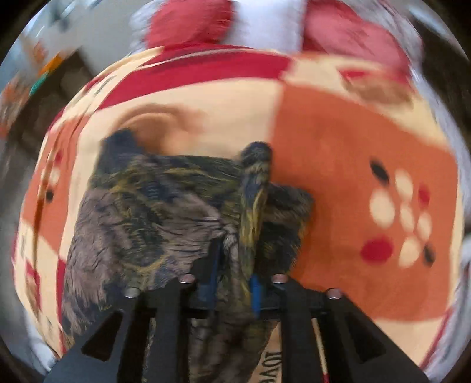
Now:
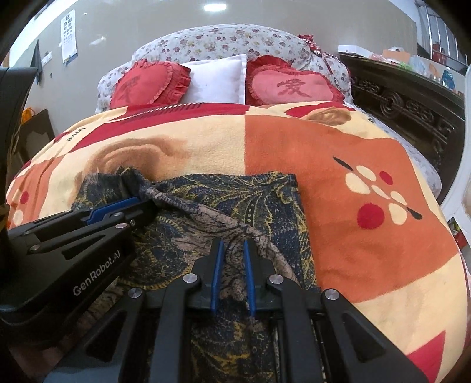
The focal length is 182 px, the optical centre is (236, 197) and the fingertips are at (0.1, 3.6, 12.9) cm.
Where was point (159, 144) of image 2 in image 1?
[177, 114]
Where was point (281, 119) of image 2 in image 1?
[324, 96]
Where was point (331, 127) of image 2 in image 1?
[383, 114]
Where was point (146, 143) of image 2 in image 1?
[165, 111]
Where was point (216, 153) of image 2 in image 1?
[234, 137]
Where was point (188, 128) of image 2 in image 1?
[211, 96]
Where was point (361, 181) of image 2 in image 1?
[388, 205]
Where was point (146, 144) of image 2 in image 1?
[164, 113]
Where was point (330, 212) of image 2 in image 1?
[337, 236]
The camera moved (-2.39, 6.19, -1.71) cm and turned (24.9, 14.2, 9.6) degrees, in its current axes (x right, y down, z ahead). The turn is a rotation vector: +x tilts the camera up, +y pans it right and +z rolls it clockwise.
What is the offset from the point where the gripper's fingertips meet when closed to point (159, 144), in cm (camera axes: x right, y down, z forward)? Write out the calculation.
Same point in image 1: (177, 114)
Lens distortion: large, but it has little effect on this depth
Corrected for the turn = (177, 114) rotated by (-24.9, -14.2, -9.6) degrees = (122, 209)
Disparity in y = 209 - 144 = 65 px
Pixels from centre = 209 - 197 = 12 px
Depth = (focal length * move down - pixels from centre * move ahead) / disparity = (182 * 6.19 - 12 * (-1.71)) / 65 = (1126.58 - (-20.52)) / 65 = 1147.1 / 65 = 17.6 cm
Right of the camera ~ -8.3 cm
Down from the camera ~ -5.7 cm
From the fingertips = (right, down, depth) - fingertips = (-8.3, -5.7, 17.6) - (0.1, 3.6, 12.9) = (-8.4, -9.3, 4.7) cm
Would closing now pinch that exact spot? no
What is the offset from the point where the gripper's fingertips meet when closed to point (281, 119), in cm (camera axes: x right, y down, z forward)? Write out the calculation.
Same point in image 1: (324, 96)
Lens distortion: too large to triangulate
Estimated depth ~ 21.8 cm
Right of the camera ~ 6.0 cm
Down from the camera ~ -10.3 cm
From the fingertips = (right, down, depth) - fingertips = (6.0, -10.3, 21.8) - (0.1, 3.6, 12.9) = (5.9, -13.9, 8.9) cm
Would closing now pinch that exact spot? no
